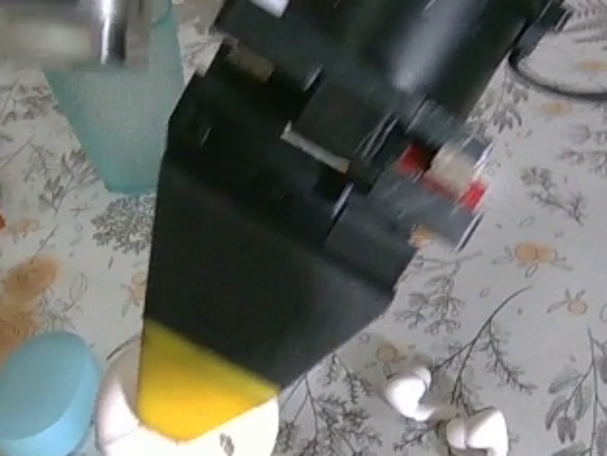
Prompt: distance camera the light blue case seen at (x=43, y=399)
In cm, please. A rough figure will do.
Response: Maybe 30 cm.

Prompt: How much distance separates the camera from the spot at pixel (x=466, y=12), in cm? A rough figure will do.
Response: Somewhere near 17 cm.

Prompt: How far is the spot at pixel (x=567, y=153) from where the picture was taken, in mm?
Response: Approximately 431 mm.

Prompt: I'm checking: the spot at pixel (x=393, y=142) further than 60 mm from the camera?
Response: yes

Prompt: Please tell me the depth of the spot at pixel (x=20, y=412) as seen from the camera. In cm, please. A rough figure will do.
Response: I'd say 29 cm.

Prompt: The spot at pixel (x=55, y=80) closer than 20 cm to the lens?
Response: no

